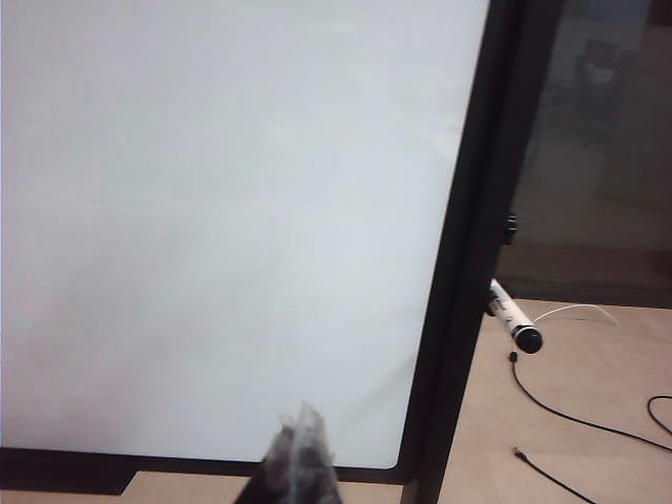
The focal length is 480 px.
**So which is further, the point at (471, 245) or the point at (339, 406)?**
the point at (339, 406)

**How long would a straight line from the pen at (512, 318) to the point at (459, 454) be in cm? A rough figure will do.**
114 centimeters

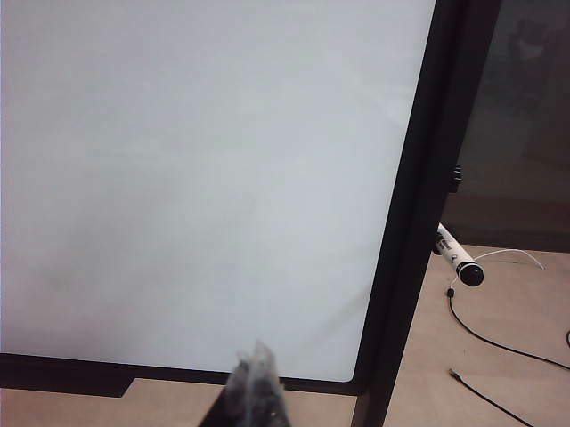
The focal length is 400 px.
**So which is further, the pen at (458, 257) or the point at (108, 411)?**
the point at (108, 411)

**How long would a straight line from the pen at (458, 257) to the point at (430, 156) be in cm? A rough figure will do.**
7 centimeters

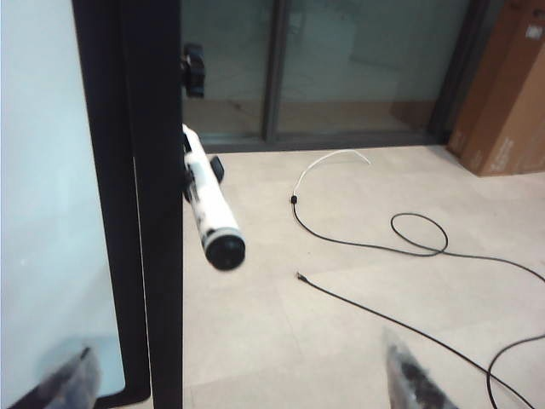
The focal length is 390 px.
**So which is further, the pen at (206, 200) or the cardboard box at (507, 95)?**
the cardboard box

**How long would a straight line from the small black holder at (217, 167) to the pen at (206, 200) be in cm? A rough figure will do.**
5 centimeters

